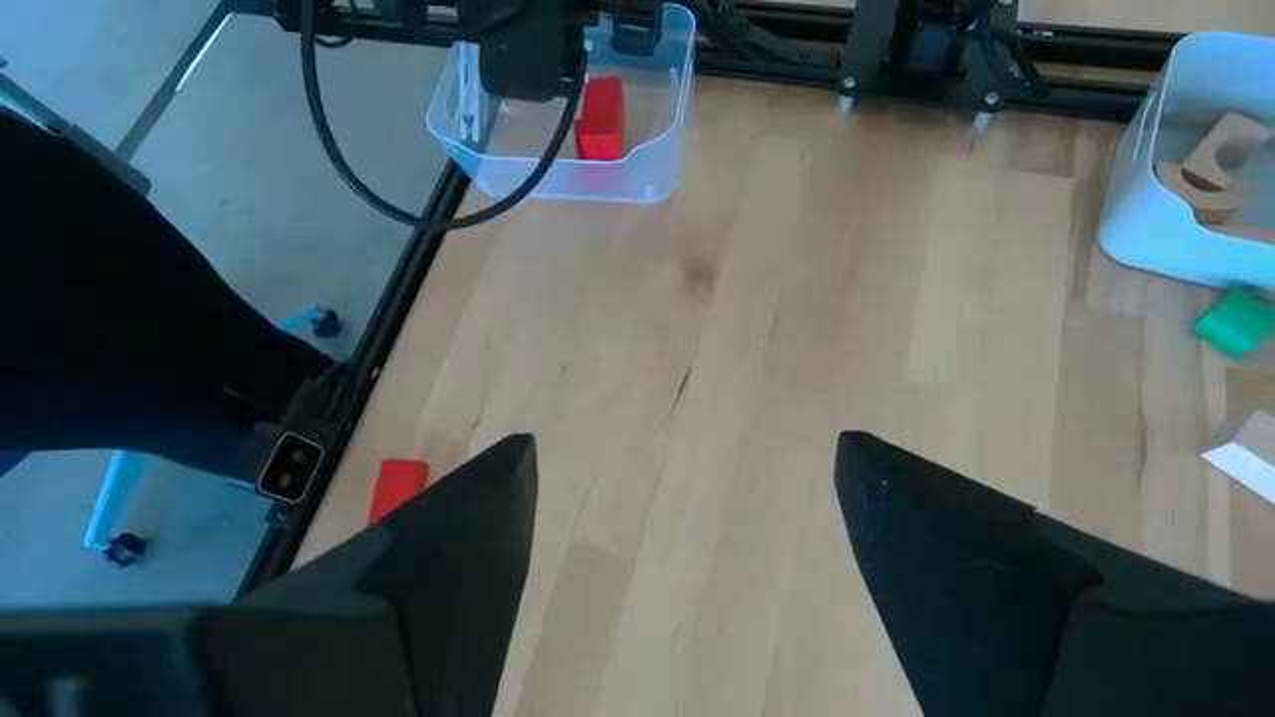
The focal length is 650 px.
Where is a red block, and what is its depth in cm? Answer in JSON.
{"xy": [600, 126], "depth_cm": 50.4}
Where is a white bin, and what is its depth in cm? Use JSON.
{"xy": [1216, 82], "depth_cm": 43.1}
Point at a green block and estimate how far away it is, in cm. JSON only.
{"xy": [1238, 325], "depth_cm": 40.0}
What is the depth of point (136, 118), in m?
1.662
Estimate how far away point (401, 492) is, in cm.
45.6
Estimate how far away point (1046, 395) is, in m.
0.419
